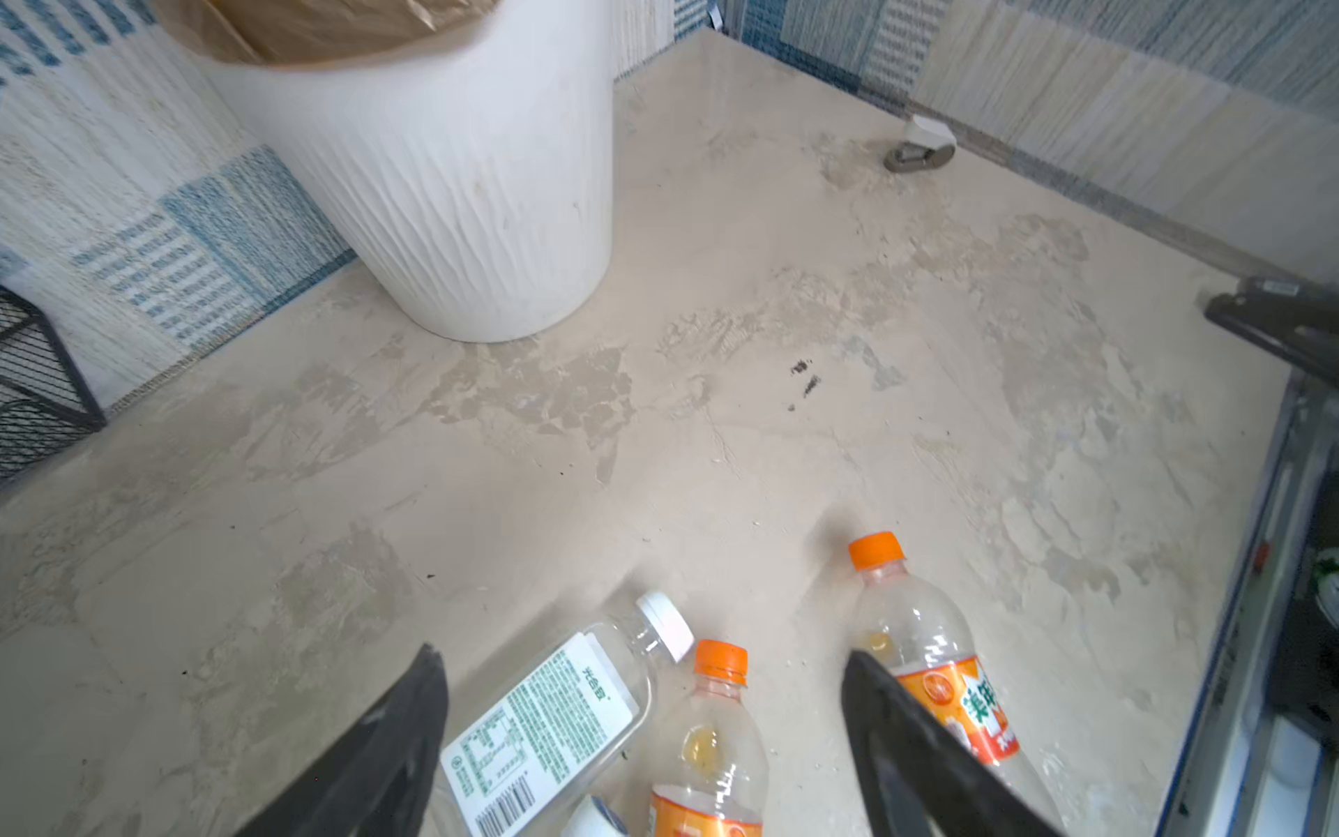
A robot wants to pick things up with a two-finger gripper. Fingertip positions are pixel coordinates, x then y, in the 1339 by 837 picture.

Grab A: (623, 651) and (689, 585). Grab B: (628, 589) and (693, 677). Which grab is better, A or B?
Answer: A

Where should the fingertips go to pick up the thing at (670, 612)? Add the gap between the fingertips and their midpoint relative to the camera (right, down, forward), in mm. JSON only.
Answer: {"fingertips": [[637, 651], [688, 605]], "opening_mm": 42, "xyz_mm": [13, 134, 299]}

